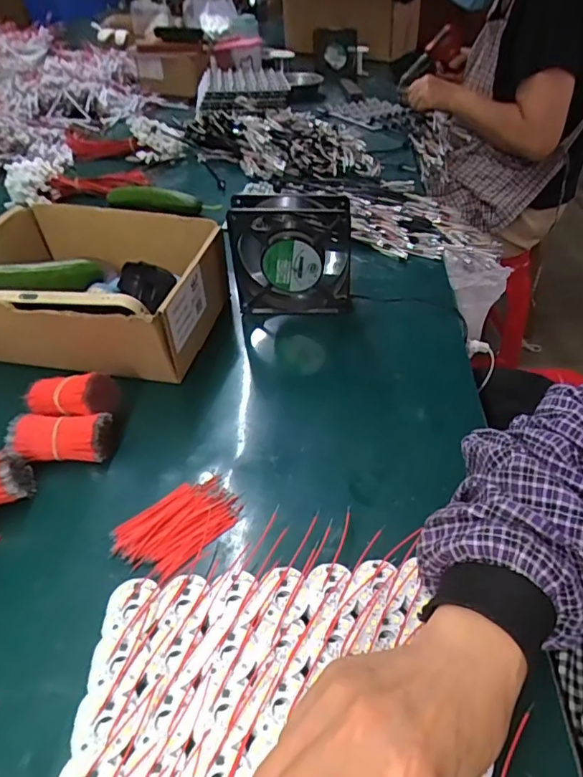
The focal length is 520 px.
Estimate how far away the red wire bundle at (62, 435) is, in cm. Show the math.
Endpoints: (6, 437), (117, 438)
Physical size ≈ 8.8 cm
Apparent size = √((117 − 6)² + (438 − 437)²) = 111 px
Depth = focal length × physical size ÷ apparent size = 520 × 8.8 ÷ 111 = 41.2 cm
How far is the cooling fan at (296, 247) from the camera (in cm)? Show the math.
Endpoints: (229, 247), (351, 247)
Physical size ≈ 12.9 cm
Apparent size = 351 − 229 = 122 px
Depth = focal length × physical size ÷ apparent size = 520 × 12.9 ÷ 122 = 55.0 cm
